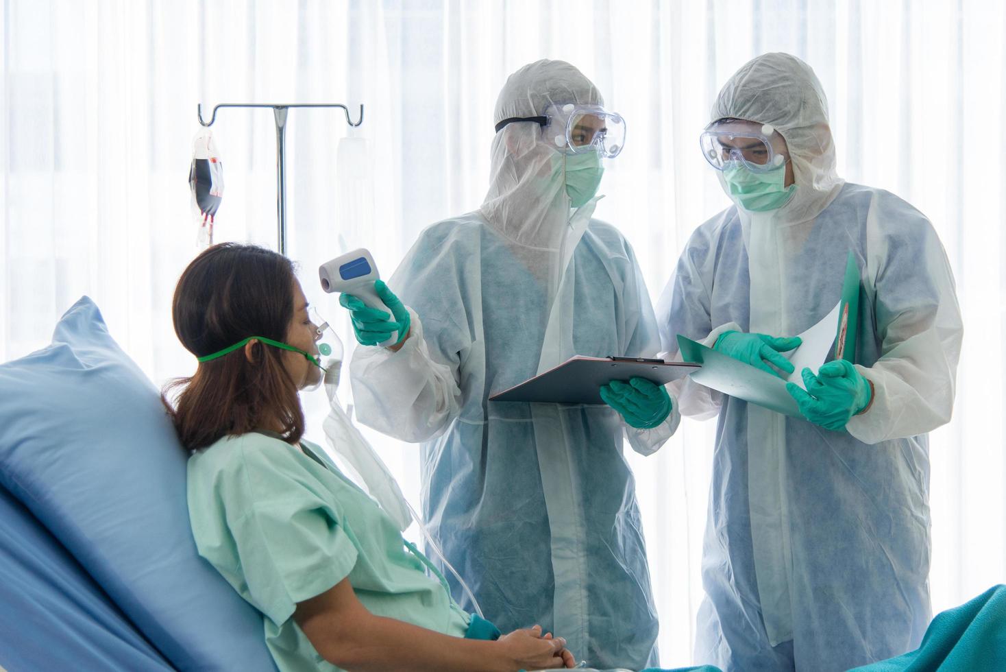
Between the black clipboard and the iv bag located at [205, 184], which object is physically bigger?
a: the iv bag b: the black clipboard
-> b: the black clipboard
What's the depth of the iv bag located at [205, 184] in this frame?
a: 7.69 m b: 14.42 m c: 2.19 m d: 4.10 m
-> c: 2.19 m
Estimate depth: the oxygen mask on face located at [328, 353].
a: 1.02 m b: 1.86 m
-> b: 1.86 m
